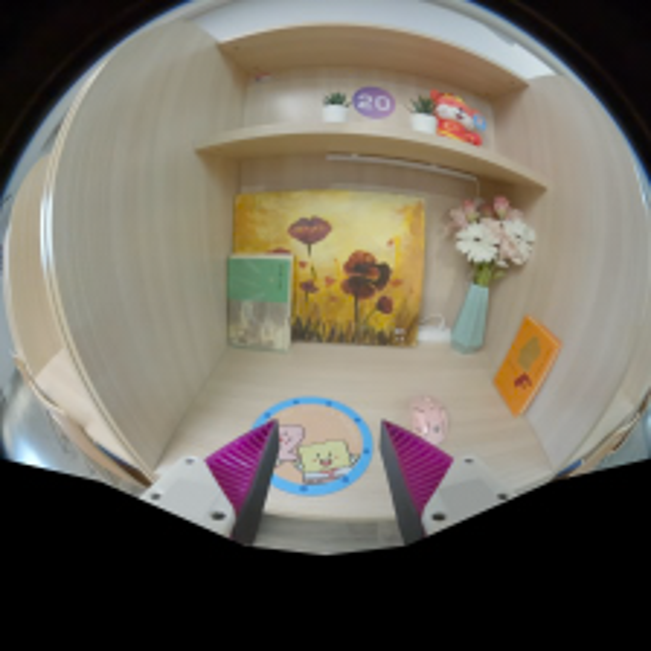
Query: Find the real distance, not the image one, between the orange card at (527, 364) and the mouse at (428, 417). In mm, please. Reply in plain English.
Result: 258 mm or so.
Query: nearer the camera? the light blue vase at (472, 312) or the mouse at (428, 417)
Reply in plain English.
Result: The mouse is nearer.
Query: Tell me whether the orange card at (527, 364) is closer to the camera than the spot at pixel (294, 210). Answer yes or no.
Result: Yes
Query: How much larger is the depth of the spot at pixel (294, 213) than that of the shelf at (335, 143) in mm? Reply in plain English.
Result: 175 mm more distance.
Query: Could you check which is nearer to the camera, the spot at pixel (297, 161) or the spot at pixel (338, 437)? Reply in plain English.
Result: The spot at pixel (338, 437) is the nearer one.
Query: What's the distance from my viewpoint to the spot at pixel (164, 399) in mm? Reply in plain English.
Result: 372 mm, roughly.
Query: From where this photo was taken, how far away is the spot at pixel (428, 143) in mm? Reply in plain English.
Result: Depth: 330 mm.
